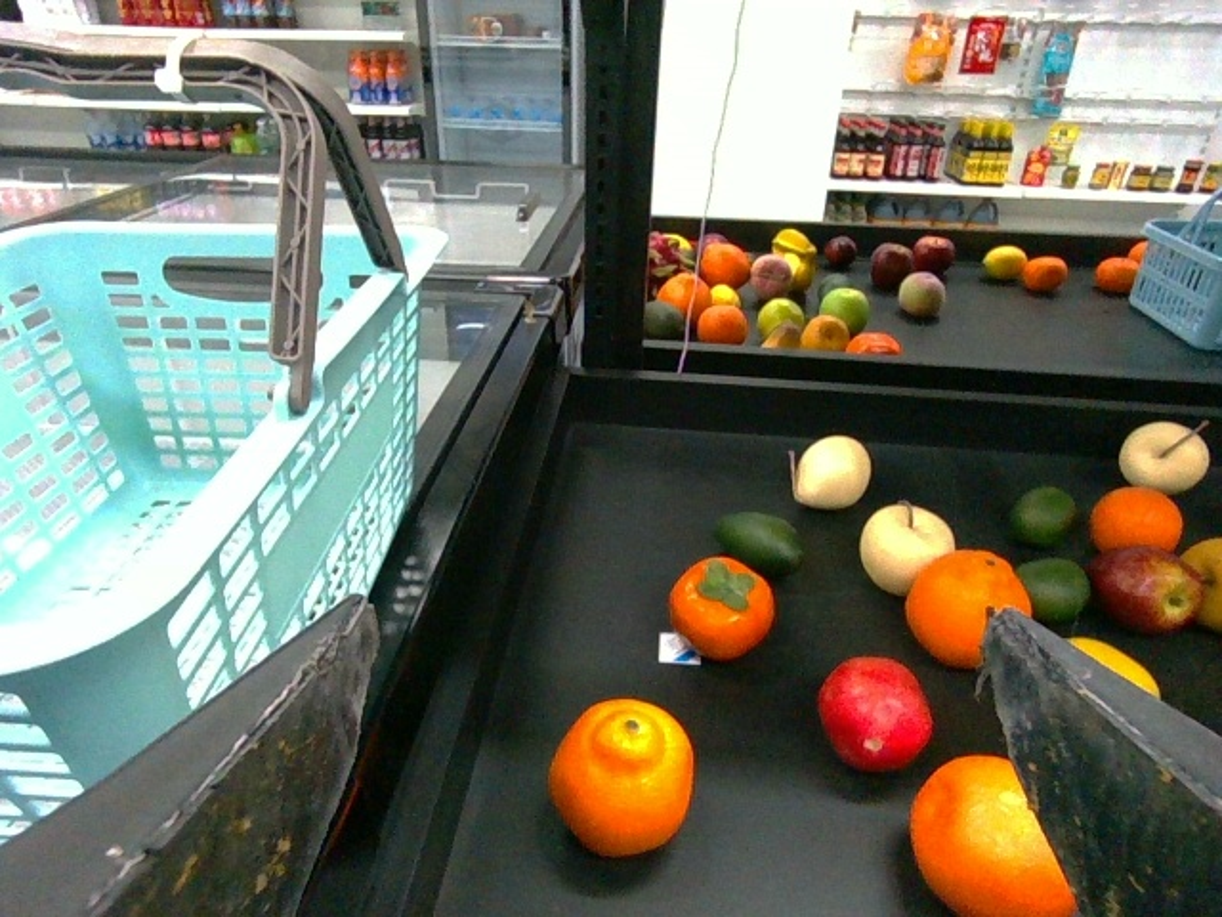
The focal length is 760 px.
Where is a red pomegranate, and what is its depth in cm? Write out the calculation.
Location: (875, 713)
Opposite edges: (828, 735), (924, 692)
Apparent size = sqrt((924 - 828)^2 + (735 - 692)^2) = 105 px
True size ≈ 7.3 cm
Distance from the camera = focal length * true size / apparent size = 760 * 7.3 / 105 = 52.8 cm
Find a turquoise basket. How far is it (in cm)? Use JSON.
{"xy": [172, 440], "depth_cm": 54.5}
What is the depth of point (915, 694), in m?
0.525
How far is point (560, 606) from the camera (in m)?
0.685
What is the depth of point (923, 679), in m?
0.614
